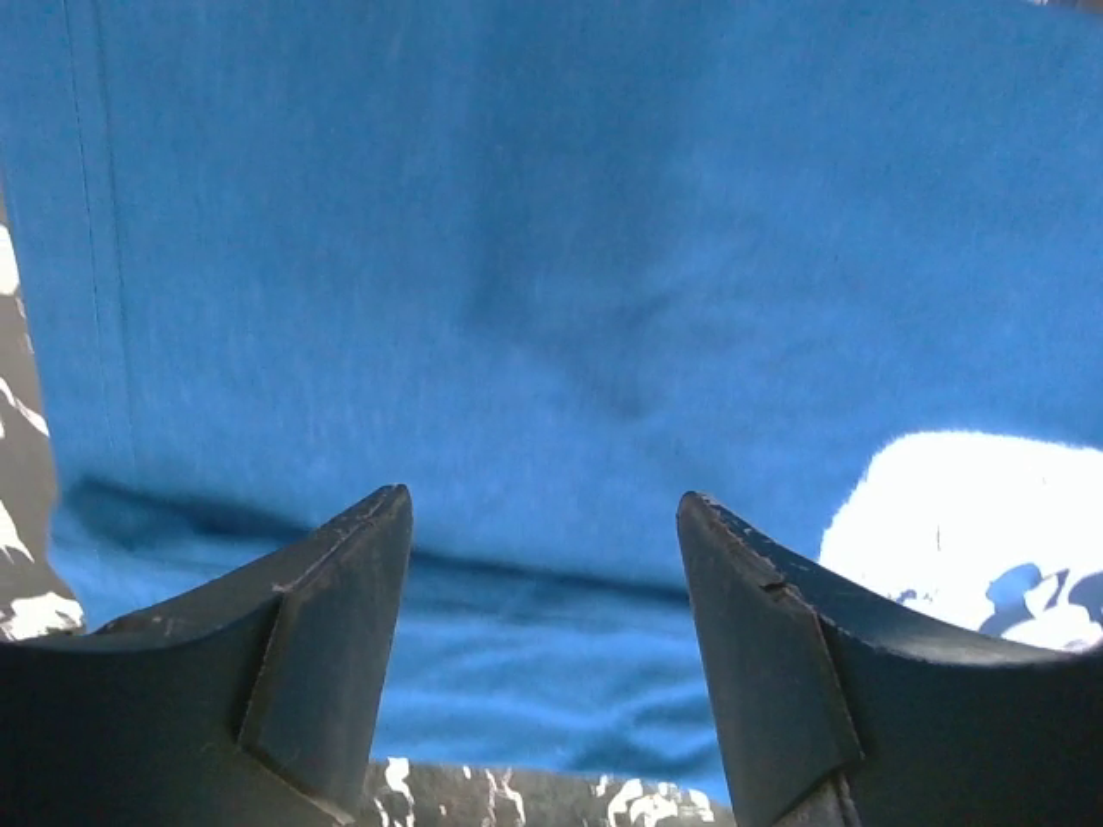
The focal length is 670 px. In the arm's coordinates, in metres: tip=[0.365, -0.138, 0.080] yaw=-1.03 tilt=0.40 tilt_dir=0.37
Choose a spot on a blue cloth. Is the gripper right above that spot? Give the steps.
Blue cloth: at (573, 262)
Where the gripper would land: (532, 386)
Error right in the image ~ 0.012 m
Error up in the image ~ 0.039 m
Image right, in the arm's axes = (cos(yaw), sin(yaw)) = (cos(-1.03), sin(-1.03)) = (0.515, -0.857)
Image up, in the arm's axes = (-sin(yaw), cos(yaw)) = (0.857, 0.515)
Move = error right * image right + error up * image up = 0.012 * (0.515, -0.857) + 0.039 * (0.857, 0.515) = (0.040, 0.010) m
New position = tip + move = (0.365, -0.138) + (0.040, 0.010) = (0.405, -0.128) m
Distance to move = sqrt(0.040**2 + 0.010**2) = 0.041 m
Lined up (within 0.02 m)? 0.041 >= 0.02, so no
